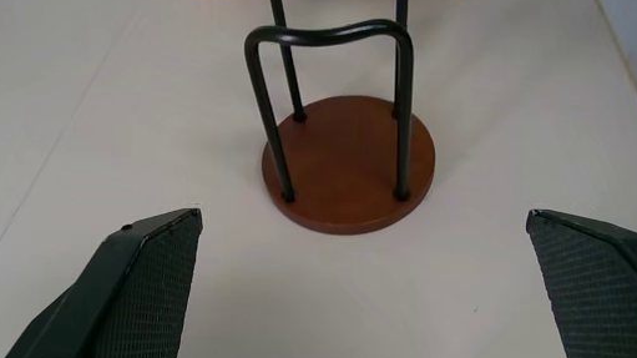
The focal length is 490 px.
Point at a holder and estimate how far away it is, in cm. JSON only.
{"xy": [344, 159], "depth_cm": 28.1}
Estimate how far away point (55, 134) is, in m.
0.348
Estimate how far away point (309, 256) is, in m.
0.262
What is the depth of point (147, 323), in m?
0.074
